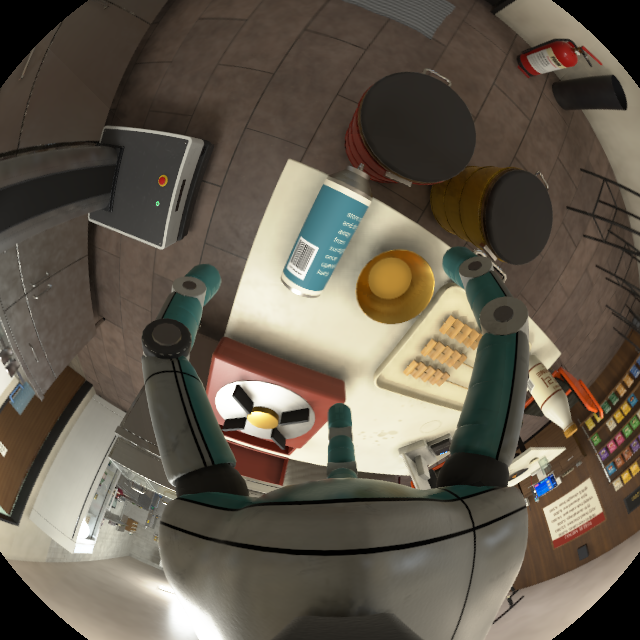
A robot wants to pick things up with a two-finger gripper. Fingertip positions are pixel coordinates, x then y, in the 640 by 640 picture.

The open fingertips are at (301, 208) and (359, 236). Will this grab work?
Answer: Yes

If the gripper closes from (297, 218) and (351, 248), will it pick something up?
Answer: Yes

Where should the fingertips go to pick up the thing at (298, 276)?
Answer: [[297, 217], [355, 244]]

